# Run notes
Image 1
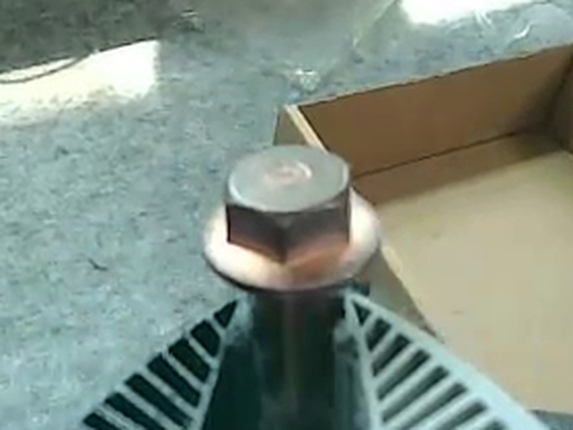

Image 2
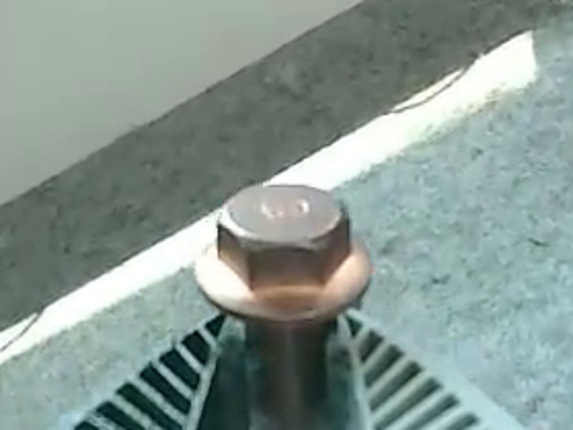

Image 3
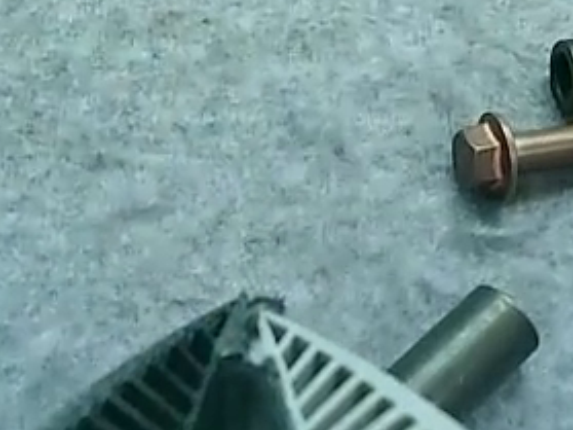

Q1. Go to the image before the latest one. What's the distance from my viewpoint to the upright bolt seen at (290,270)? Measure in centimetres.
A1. I'd estimate 10.1 centimeters.

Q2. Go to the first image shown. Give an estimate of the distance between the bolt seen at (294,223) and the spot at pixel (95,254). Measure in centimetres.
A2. Approximately 24.5 centimeters.

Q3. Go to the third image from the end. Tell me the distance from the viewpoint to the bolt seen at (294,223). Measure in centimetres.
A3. About 10.9 centimeters.

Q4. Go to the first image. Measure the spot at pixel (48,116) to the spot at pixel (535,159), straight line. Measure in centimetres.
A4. My estimate is 21.5 centimeters.

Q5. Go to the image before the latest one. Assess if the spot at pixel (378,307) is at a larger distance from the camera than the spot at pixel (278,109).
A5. No.

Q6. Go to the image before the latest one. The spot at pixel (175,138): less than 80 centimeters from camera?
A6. Yes.

